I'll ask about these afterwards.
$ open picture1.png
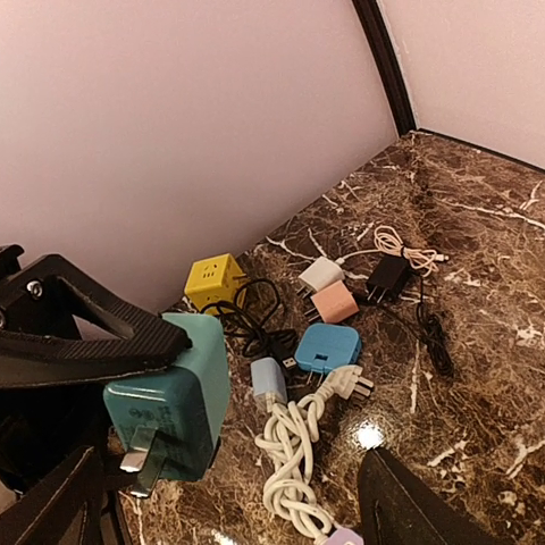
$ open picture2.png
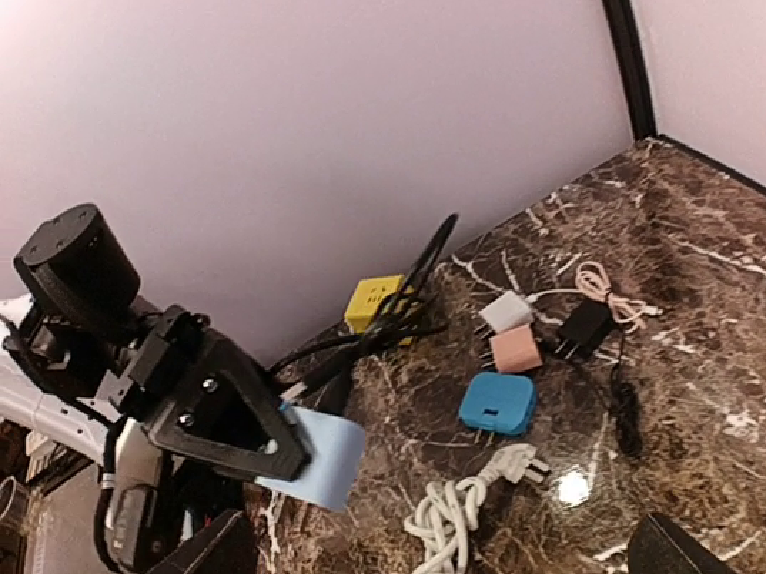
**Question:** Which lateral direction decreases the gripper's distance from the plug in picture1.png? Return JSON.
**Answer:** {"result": "right"}

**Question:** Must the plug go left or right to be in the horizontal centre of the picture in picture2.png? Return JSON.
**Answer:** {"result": "left"}

